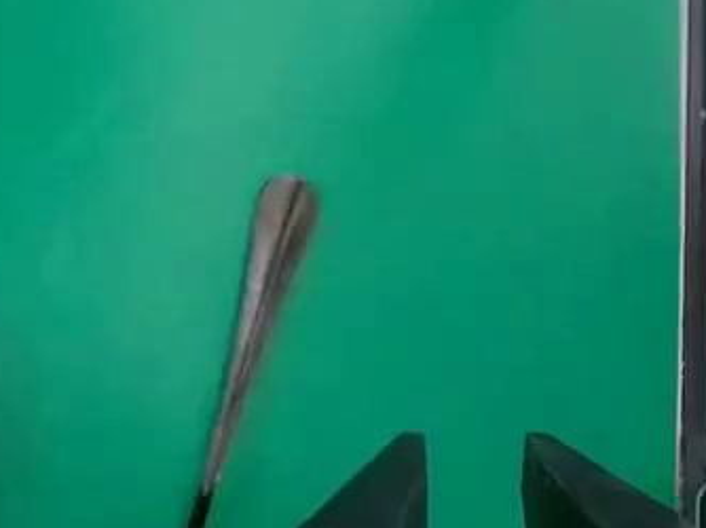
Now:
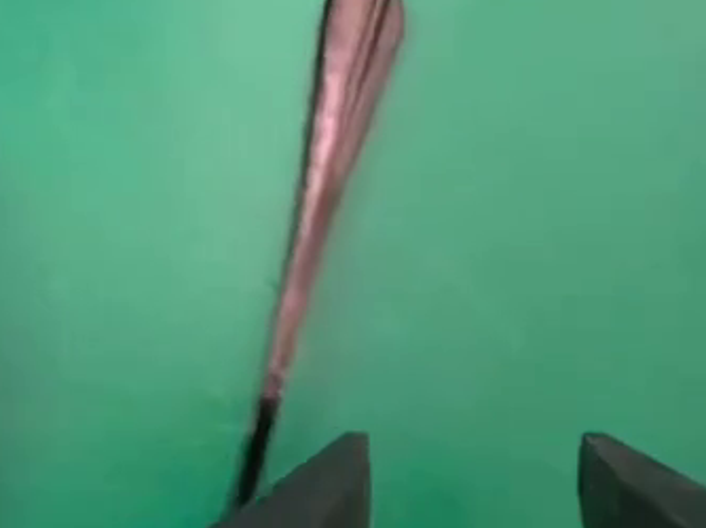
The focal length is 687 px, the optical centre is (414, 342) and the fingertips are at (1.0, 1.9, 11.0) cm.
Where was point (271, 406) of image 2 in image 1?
[207, 500]
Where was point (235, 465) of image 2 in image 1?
out of view
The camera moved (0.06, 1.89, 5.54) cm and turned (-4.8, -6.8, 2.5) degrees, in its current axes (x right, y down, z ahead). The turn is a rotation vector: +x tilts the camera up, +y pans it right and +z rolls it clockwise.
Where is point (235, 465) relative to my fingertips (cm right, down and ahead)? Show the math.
In image 1: out of view, so can't triangulate
Estimated depth ≈ 13.9 cm
Right of the camera = (x − centre x) × depth / focal length = (235 − 414) × 13.9 / 687 = -3.6 cm
Down from the camera = (y − centre y) × depth / focal length = (465 − 342) × 13.9 / 687 = 2.5 cm
From the fingertips = (right, down, depth) − fingertips = (-3.6, 2.5, 13.9) − (1.0, 1.9, 11.0) = (-4.6, 0.6, 2.9) cm
Between the fingers? no
